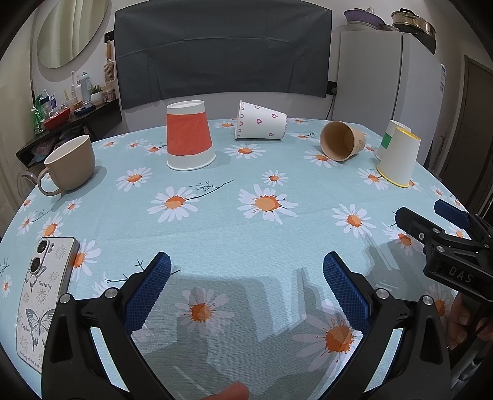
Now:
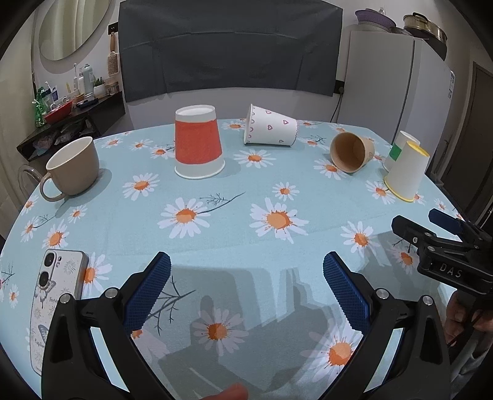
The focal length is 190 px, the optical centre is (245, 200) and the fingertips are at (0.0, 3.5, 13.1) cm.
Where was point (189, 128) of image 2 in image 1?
[180, 120]
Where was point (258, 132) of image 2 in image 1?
[247, 126]
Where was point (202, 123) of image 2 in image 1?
[191, 115]
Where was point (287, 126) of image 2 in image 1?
[275, 119]
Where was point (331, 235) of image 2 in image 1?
[322, 217]
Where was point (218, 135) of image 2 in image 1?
[208, 127]
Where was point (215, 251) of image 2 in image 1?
[202, 233]
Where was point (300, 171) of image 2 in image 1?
[290, 161]
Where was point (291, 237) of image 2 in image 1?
[280, 219]
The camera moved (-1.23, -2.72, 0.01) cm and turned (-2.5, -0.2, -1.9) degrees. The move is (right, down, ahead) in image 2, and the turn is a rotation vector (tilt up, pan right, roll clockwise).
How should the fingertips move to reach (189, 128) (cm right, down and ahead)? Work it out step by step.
In image 1: (180, 120)
Lens distortion: too large to triangulate
Estimated depth ~ 21.8 cm
Right of the camera ~ -7.0 cm
Down from the camera ~ -9.0 cm
Offset = (right, down, depth) - fingertips = (-7.0, -9.0, 21.8) - (0.0, 3.5, 13.1) = (-7.0, -12.5, 8.7) cm
Between the fingers? no
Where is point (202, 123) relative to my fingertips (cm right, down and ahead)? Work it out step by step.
In image 1: (191, 115)
Lens distortion: too large to triangulate
Estimated depth ~ 21.7 cm
Right of the camera ~ -5.4 cm
Down from the camera ~ -9.6 cm
Offset = (right, down, depth) - fingertips = (-5.4, -9.6, 21.7) - (0.0, 3.5, 13.1) = (-5.4, -13.1, 8.6) cm
Between the fingers? no
